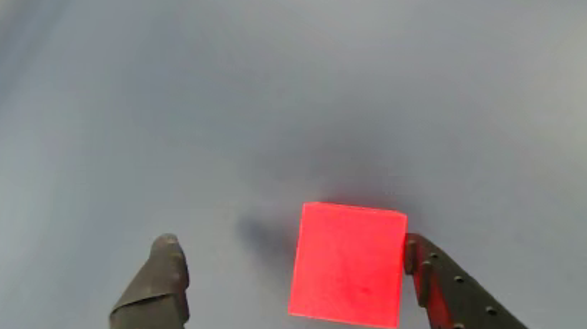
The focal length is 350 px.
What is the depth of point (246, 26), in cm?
16.9
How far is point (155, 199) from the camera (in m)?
0.16
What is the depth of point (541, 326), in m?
0.15
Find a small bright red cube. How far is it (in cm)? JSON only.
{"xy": [348, 248], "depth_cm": 12.3}
